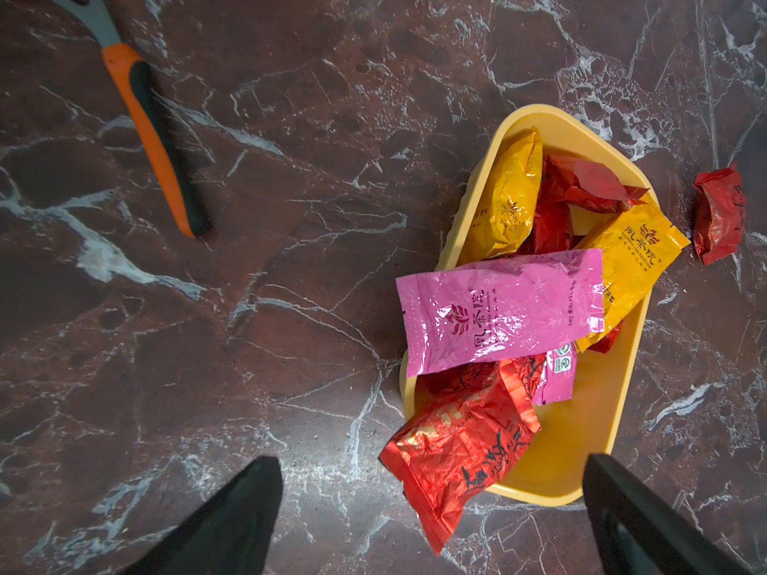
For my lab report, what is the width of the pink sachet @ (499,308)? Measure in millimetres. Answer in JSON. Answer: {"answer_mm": 53}
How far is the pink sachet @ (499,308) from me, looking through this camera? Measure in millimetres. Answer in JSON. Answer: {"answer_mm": 176}
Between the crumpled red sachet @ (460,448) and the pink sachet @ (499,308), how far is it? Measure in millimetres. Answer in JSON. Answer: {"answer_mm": 71}
